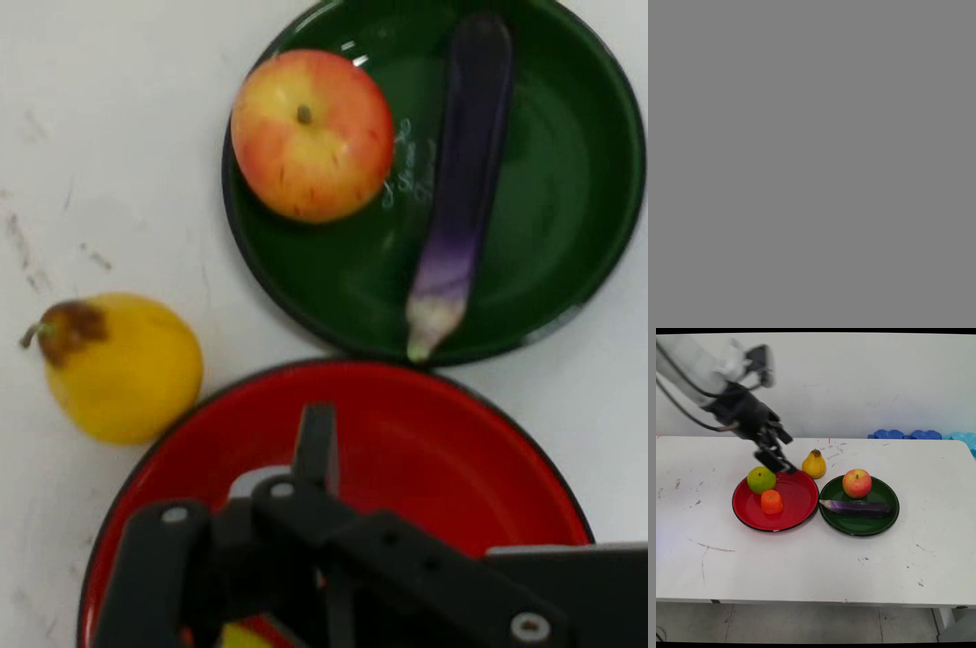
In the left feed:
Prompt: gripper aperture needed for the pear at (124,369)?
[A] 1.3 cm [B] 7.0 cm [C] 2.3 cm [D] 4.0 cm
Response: B

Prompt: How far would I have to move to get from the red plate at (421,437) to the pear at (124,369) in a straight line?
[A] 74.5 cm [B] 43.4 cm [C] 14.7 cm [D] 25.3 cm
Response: C

